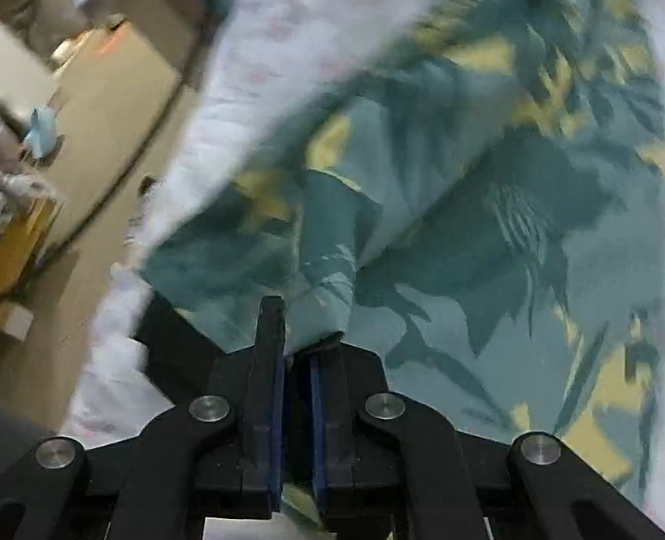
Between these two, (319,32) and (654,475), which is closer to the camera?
(654,475)

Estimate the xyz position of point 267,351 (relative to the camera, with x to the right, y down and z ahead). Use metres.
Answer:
(-0.013, 0.016, 0.098)

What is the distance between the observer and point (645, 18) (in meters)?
0.285

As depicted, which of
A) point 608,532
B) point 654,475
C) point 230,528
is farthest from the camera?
point 230,528

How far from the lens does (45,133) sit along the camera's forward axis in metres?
1.974

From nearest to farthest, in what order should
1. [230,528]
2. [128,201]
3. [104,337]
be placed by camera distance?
[230,528]
[104,337]
[128,201]

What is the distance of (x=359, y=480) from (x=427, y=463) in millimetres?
11

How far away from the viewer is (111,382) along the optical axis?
0.348 m

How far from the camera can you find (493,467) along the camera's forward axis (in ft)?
0.250

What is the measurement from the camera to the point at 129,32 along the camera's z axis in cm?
220.9

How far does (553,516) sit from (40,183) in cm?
182.6

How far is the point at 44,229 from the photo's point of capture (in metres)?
1.500

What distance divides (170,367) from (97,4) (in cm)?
76.7

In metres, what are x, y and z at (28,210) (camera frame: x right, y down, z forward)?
(-0.974, -0.158, 1.396)

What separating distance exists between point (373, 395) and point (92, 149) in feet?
6.448

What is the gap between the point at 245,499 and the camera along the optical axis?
0.071 m

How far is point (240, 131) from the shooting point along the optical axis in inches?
17.48

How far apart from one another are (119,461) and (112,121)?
6.495ft

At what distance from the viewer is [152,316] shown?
0.340 metres

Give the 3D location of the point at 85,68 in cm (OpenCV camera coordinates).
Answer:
(-130.8, -103.0, 226.3)

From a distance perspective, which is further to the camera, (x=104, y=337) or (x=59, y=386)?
(x=59, y=386)

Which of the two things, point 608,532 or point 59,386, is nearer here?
point 608,532
